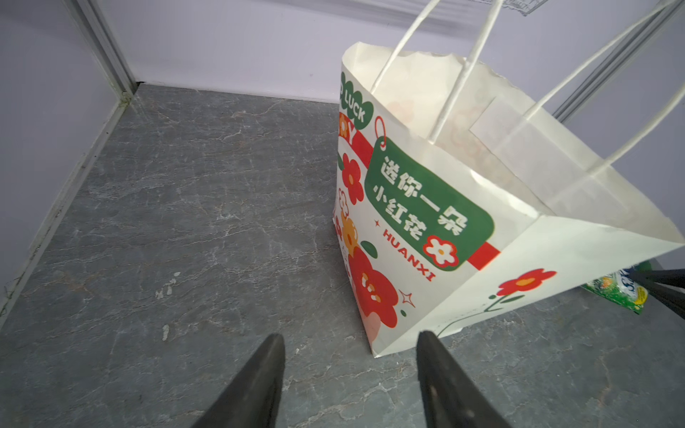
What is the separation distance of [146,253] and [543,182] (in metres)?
0.49

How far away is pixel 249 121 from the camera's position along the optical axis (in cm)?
51.7

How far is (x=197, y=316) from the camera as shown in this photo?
1.015 ft

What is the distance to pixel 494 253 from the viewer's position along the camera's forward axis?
0.14 m

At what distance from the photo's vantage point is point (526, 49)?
60.5cm

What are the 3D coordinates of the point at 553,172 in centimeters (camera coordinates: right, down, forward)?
(18.8, -3.2, 21.9)

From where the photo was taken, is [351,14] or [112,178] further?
[351,14]

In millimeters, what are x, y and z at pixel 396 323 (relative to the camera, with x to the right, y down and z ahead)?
(50, 107, 245)

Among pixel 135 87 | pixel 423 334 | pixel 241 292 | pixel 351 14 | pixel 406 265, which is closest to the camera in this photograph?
pixel 423 334

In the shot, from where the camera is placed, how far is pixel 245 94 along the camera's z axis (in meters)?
0.56

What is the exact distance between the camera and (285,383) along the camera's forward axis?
290mm

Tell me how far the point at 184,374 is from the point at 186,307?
0.07 metres

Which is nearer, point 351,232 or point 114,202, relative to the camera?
point 351,232

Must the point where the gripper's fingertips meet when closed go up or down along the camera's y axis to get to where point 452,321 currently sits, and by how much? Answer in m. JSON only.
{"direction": "down", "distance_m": 0.051}

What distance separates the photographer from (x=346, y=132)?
21.1 centimetres

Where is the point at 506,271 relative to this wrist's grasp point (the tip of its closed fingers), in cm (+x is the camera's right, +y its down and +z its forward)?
(10.8, -1.3, 6.7)

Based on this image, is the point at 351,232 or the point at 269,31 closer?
the point at 351,232

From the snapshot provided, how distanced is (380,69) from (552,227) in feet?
0.59

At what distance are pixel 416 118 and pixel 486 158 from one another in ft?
0.29

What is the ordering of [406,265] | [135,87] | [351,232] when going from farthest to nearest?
1. [135,87]
2. [351,232]
3. [406,265]

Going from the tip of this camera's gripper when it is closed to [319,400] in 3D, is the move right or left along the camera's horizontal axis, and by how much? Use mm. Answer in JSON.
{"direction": "left", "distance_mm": 32}

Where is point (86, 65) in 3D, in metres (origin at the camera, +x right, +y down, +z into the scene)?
(-0.480, -0.251, 0.441)

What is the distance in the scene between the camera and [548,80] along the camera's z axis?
2.235 feet

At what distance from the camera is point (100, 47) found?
46.2cm

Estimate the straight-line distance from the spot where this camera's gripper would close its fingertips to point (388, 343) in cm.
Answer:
20.4

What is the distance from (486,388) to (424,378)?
0.34 m

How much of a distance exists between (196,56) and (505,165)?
62.0 centimetres
